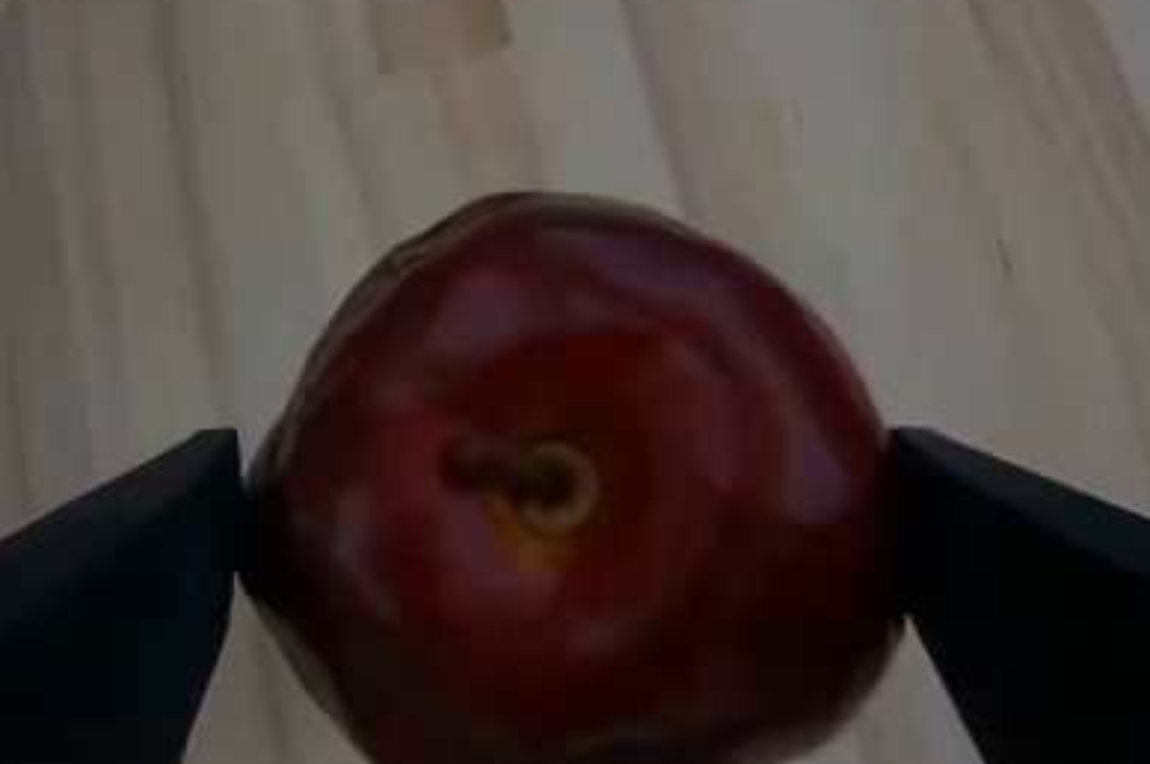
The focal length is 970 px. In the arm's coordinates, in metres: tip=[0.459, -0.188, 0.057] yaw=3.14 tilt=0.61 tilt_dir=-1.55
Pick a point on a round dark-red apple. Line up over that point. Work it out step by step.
Round dark-red apple: pixel (573, 567)
Spot straight below the gripper: (575, 468)
Gap right in the image: about -0.003 m
Gap up in the image: about -0.011 m
Image right, in the arm's axes = (cos(yaw), sin(yaw)) = (cos(3.14), sin(3.14)) = (-1.000, 0.002)
Image up, in the arm's axes = (-sin(yaw), cos(yaw)) = (-0.002, -1.000)
Move = gap right * image right + gap up * image up = -0.003 * (-1.000, 0.002) + (-0.011) * (-0.002, -1.000) = (0.003, 0.011) m
New position = tip + move = (0.459, -0.188) + (0.003, 0.011) = (0.462, -0.177) m
Length of the move = sqrt(0.003^2 + 0.011^2) = 0.011 m
Lined up already (within 0.02 m)? 0.011 < 0.02, so yes
